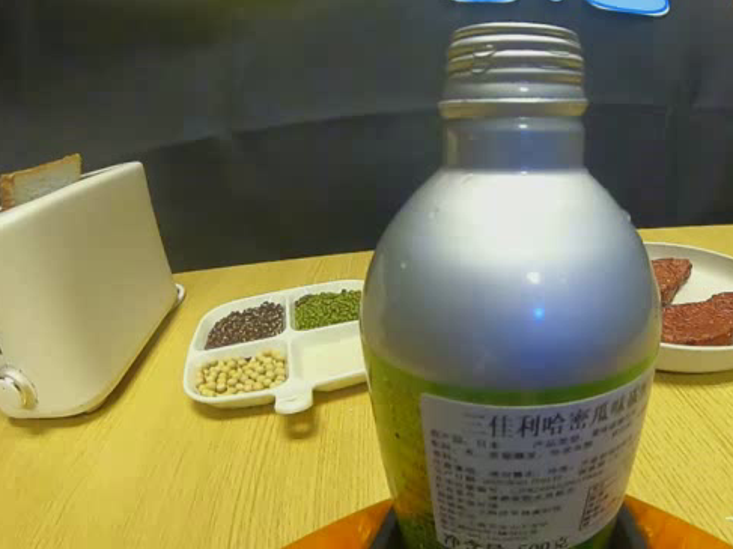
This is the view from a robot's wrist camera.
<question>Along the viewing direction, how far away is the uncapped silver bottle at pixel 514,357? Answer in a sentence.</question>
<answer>The estimated depth of the uncapped silver bottle at pixel 514,357 from the camera is 7.3 cm.</answer>
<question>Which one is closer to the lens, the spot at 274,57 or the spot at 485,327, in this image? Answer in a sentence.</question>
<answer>Out of the spot at 274,57 and the spot at 485,327, closest to the camera is the spot at 485,327.</answer>
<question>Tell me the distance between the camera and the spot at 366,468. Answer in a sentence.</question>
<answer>The spot at 366,468 has a depth from the camera of 22.1 cm.</answer>
